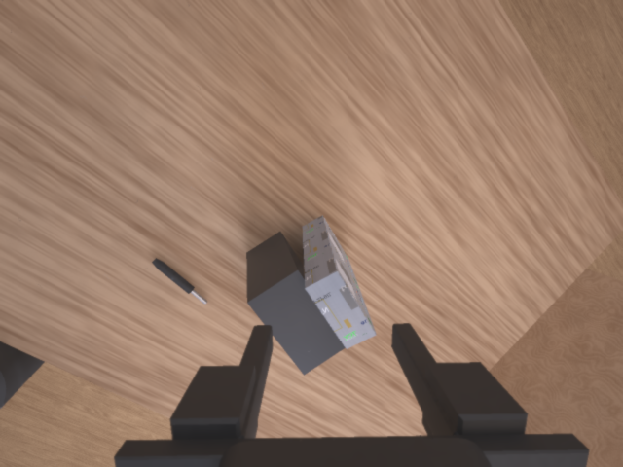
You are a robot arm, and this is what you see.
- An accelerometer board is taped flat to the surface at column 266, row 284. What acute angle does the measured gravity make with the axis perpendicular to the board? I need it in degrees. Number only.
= 89
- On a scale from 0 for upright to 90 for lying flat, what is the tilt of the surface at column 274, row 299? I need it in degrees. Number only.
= 90
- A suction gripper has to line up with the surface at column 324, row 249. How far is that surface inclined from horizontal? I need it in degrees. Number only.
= 90
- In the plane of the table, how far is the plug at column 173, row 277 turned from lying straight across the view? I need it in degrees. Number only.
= 49
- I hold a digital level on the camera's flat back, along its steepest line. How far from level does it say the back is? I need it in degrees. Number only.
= 19
